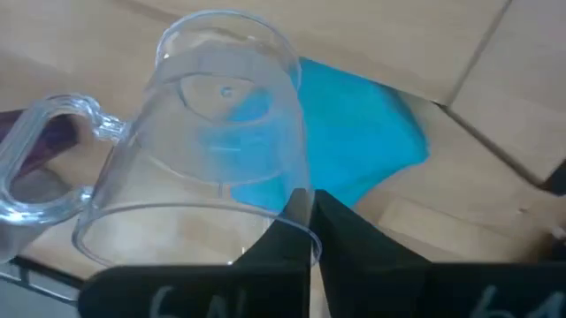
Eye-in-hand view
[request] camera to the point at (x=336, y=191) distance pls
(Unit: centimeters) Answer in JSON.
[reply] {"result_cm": 33.3}
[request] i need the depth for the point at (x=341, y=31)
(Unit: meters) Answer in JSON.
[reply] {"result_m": 0.234}
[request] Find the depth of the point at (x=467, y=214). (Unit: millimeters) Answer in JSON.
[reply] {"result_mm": 329}
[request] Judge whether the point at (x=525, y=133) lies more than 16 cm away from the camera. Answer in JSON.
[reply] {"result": true}
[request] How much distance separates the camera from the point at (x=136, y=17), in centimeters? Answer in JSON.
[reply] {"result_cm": 30.3}
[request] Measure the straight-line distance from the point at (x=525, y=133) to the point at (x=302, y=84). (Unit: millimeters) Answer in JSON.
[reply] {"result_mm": 228}
